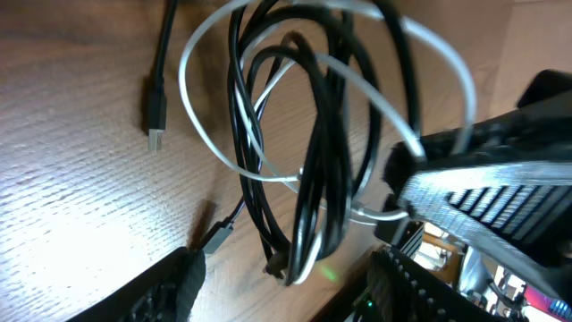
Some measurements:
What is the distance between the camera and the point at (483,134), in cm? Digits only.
9.3
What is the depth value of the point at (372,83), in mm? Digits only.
92
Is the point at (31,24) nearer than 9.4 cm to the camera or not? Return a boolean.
false
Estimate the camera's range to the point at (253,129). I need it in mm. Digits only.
172
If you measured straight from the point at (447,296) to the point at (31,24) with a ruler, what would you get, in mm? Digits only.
186
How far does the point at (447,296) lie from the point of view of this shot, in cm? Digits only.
6.3
